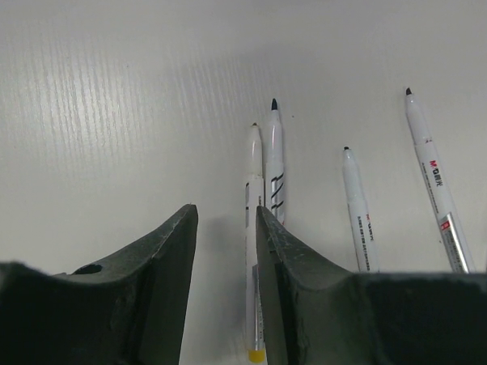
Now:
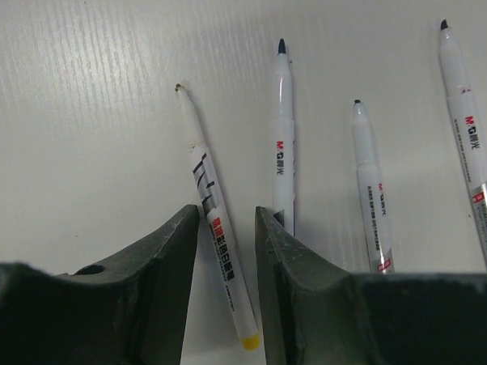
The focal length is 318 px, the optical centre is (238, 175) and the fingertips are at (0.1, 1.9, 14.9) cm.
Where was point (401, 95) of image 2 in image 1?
[380, 145]
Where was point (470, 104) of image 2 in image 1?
[432, 151]
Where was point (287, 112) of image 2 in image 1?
[278, 156]
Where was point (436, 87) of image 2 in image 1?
[406, 138]
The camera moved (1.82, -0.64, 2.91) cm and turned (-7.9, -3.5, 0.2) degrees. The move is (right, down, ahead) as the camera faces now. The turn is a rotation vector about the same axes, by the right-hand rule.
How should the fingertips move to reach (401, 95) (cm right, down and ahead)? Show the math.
Same point in image 1: (380, 145)
Lens distortion: small
Without the rotation = (380, 145) rotated by (7.9, 3.5, -0.2) degrees = (408, 98)
Shift in x = 408 - 401 = 7 px, too small to triangulate
Depth: about 14.5 cm
Right of the camera = (x - centre x) * depth / focal length = (401 - 238) * 14.5 / 318 = 7.4 cm
Down from the camera = (y - centre y) * depth / focal length = (95 - 175) * 14.5 / 318 = -3.6 cm
From the fingertips = (right, down, depth) - fingertips = (7.4, -3.6, 14.5) - (0.1, 1.9, 14.9) = (7.3, -5.5, -0.4) cm
Between the fingers? no
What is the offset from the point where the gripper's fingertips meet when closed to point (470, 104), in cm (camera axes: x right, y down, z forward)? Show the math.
Same point in image 1: (432, 151)
Lens distortion: small
Without the rotation = (432, 151) rotated by (7.9, 3.5, -0.2) degrees = (464, 103)
Shift in x = 464 - 470 = -6 px, too small to triangulate
Depth: about 14.1 cm
Right of the camera = (x - centre x) * depth / focal length = (470 - 238) * 14.1 / 318 = 10.3 cm
Down from the camera = (y - centre y) * depth / focal length = (104 - 175) * 14.1 / 318 = -3.1 cm
From the fingertips = (right, down, depth) - fingertips = (10.3, -3.1, 14.1) - (0.1, 1.9, 14.9) = (10.2, -5.0, -0.8) cm
Between the fingers? no
